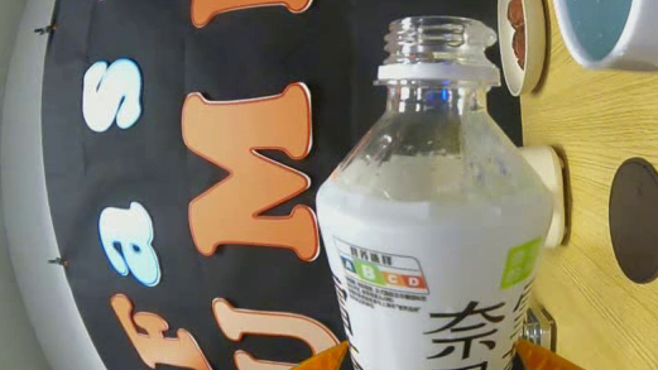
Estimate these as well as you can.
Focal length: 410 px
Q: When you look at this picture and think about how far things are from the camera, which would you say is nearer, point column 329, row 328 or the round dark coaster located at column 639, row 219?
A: The round dark coaster located at column 639, row 219 is closer.
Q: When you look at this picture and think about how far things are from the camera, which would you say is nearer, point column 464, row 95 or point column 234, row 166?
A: Point column 464, row 95 is closer.
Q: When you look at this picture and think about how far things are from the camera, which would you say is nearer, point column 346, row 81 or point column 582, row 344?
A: Point column 582, row 344 is closer.
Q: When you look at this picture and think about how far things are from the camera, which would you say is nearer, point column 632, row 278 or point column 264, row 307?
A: Point column 632, row 278 is closer.
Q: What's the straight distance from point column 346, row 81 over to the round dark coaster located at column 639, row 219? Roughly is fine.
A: 0.57 m or so.
